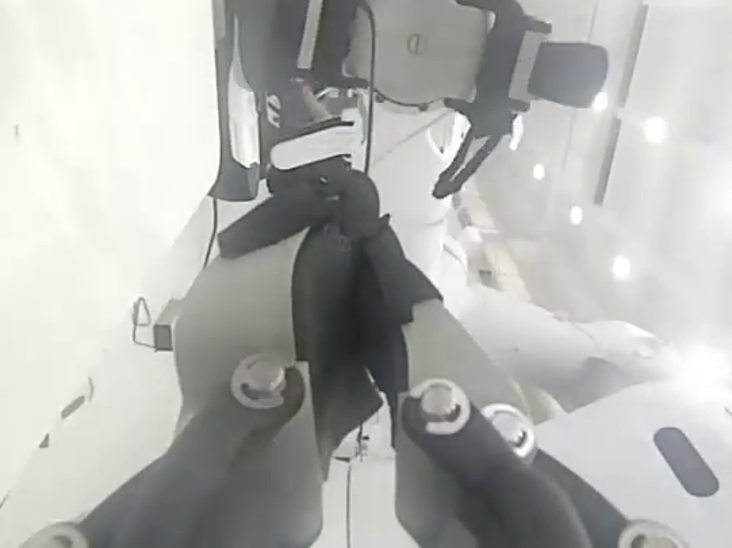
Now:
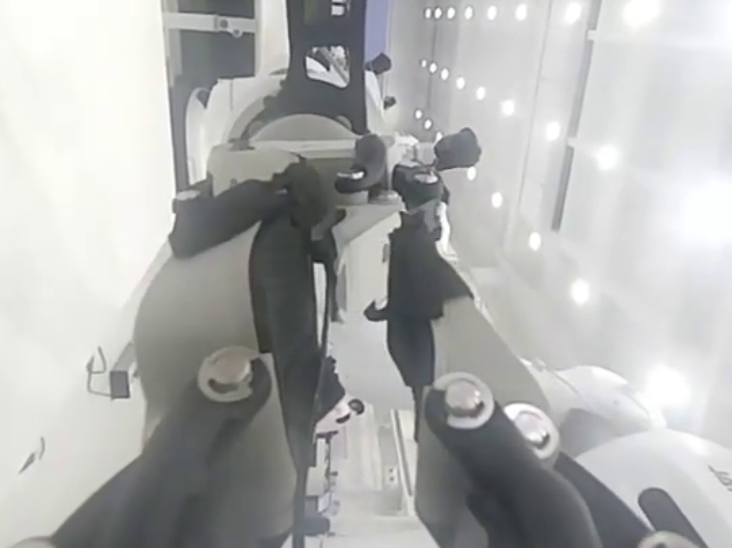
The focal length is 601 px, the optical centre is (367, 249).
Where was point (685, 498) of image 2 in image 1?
[697, 435]
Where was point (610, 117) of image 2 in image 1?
[662, 87]
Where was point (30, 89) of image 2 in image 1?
[90, 31]
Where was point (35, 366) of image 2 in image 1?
[93, 288]
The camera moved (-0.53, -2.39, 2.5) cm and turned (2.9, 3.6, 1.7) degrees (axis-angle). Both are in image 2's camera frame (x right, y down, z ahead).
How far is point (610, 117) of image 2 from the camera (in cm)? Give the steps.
Same point in image 1: (662, 87)
Lens distortion: small
Corrected for the turn = (662, 87) rotated by (-2.9, -3.6, -1.7) degrees = (609, 115)
Disparity in y = 115 - 117 = -2 px, too small to triangulate
Depth ≈ 573.3 cm
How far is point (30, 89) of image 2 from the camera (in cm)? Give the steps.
Same point in image 1: (90, 31)
Lens distortion: small
Corrected for the turn = (90, 31) rotated by (-2.9, -3.6, -1.7) degrees = (42, 67)
Disparity in y = 67 - 89 = -22 px
Pixels from centre = 67 - 249 = -182 px
Depth = (focal length × move down - pixels from centre × move ahead) / disparity = (601 × (-2.39) - (-182) × 2.5) / (-22) = (-1436.39 - (-455)) / (-22) = -981.39 / (-22) = 44.6 cm
